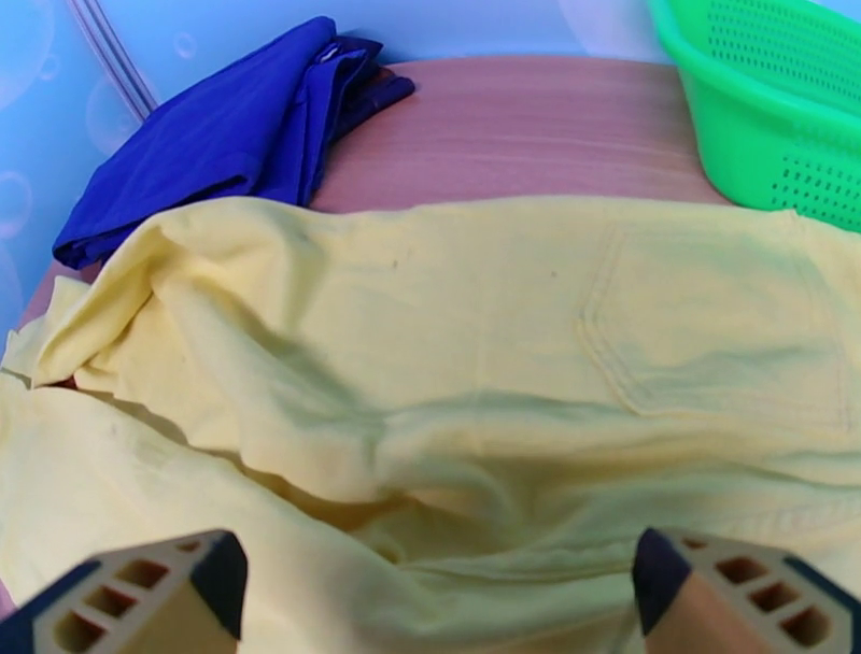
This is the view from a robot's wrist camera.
[request] how to center the jaws on the back pocket? left or right, up or down, how much
1) right by 0.11 meters and up by 0.01 meters 2) left by 0.11 meters and up by 0.01 meters
[reply] 1
[request] Distance from the jaw tips to the back pocket along the approach axis?
1) 0.10 meters 2) 0.17 meters 3) 0.04 meters 4) 0.06 meters
[reply] 1
